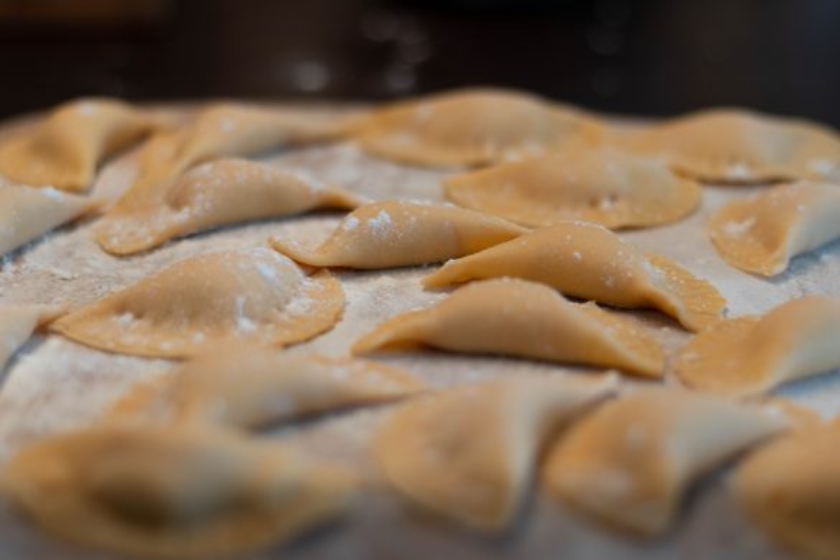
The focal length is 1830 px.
| the round ravioli at (210, 306) depth | 47.7 centimeters |
| true length of the ravioli at (263, 388) | 7.3 centimeters |
| est. length of the round ravioli at (210, 306) | 7.7 centimeters |
